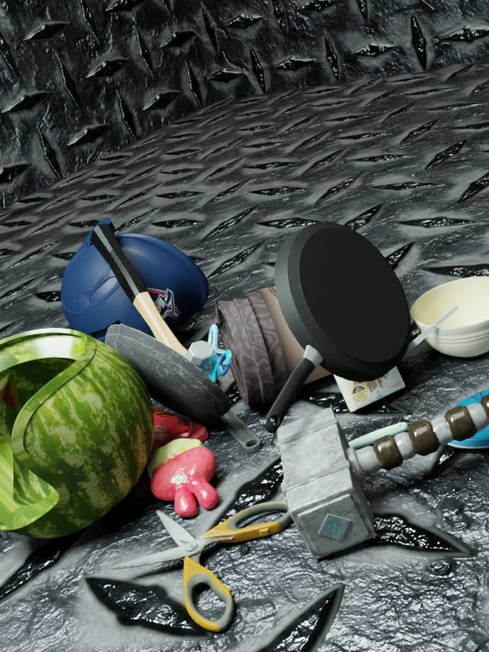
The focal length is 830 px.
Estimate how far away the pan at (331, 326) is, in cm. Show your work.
Edge pixels: (288, 239), (276, 429)
Actual span across the view: about 24.4 cm
Apparent span = sqrt((288 - 276)^2 + (429 - 239)^2) = 190 px
Depth = focal length * actual span / apparent span = 830 * 24.4 / 190 = 106.6 cm
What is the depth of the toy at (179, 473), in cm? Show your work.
Edge pixels: (184, 438), (184, 517)
Actual span across the view: about 10.4 cm
Apparent span = 517 - 438 = 79 px
Depth = focal length * actual span / apparent span = 830 * 10.4 / 79 = 109.3 cm
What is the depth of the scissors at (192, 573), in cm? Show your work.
Edge pixels: (284, 500), (196, 624)
Actual span across the view: about 17.3 cm
Apparent span = sqrt((284 - 196)^2 + (624 - 500)^2) = 152 px
Depth = focal length * actual span / apparent span = 830 * 17.3 / 152 = 94.5 cm
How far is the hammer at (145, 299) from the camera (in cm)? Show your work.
Edge pixels: (99, 224), (178, 353)
Actual span across the view: about 23.9 cm
Apparent span = sqrt((178 - 99)^2 + (353 - 224)^2) = 151 px
Depth = focal length * actual span / apparent span = 830 * 23.9 / 151 = 131.4 cm
